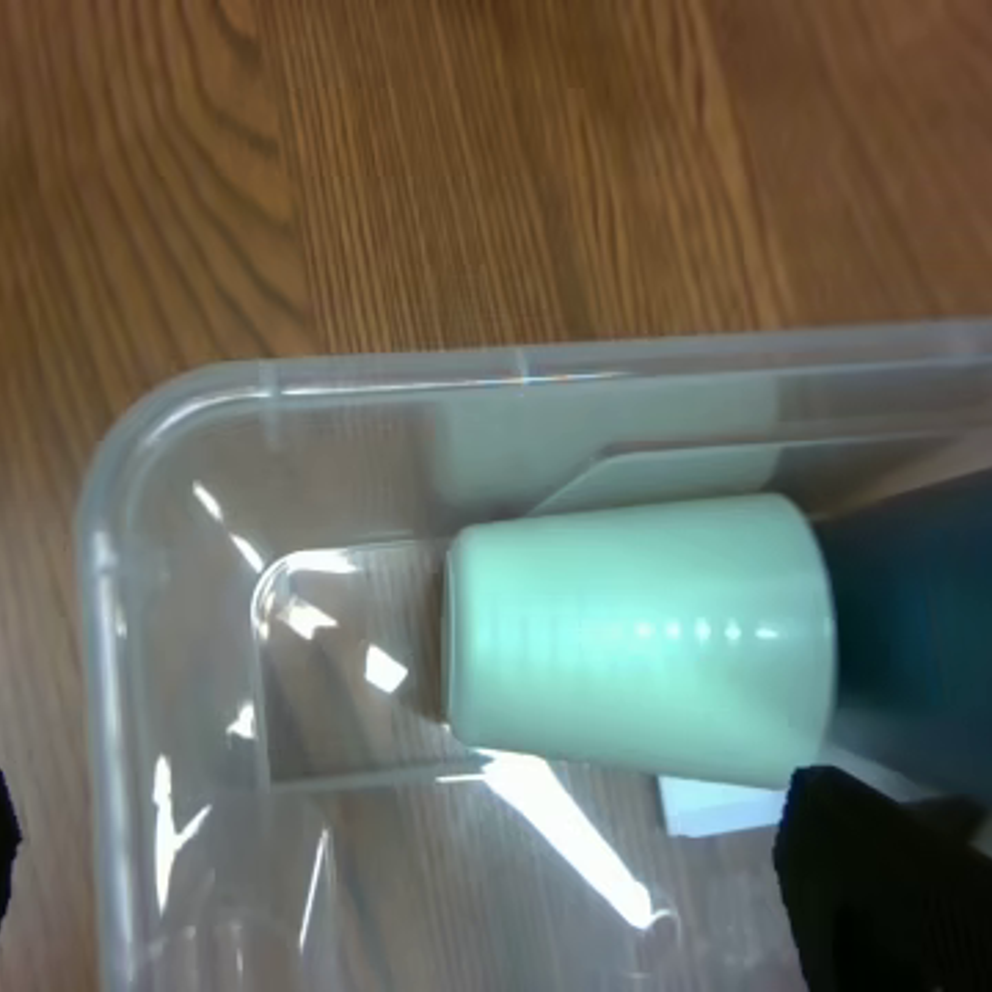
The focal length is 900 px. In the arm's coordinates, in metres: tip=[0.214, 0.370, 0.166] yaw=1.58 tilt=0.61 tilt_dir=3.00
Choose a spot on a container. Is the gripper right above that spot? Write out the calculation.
Container: pixel (340, 852)
Spot straight below the gripper: (324, 707)
Error right in the image ≈ 0.005 m
Error up in the image ≈ -0.042 m
Image right, in the arm's axes = (cos(yaw), sin(yaw)) = (cos(1.58), sin(1.58)) = (-0.009, 1.000)
Image up, in the arm's axes = (-sin(yaw), cos(yaw)) = (-1.000, -0.009)
Move = error right · image right + error up · image up = 0.005 · (-0.009, 1.000) + (-0.042) · (-1.000, -0.009) = (0.042, 0.005) m
Target = tip + move = (0.214, 0.370) + (0.042, 0.005) = (0.256, 0.375) m
Length of the move = √(0.042² + 0.005²) = 0.042 m
Lined up (within 0.02 m)? 0.042 ≥ 0.02, so no
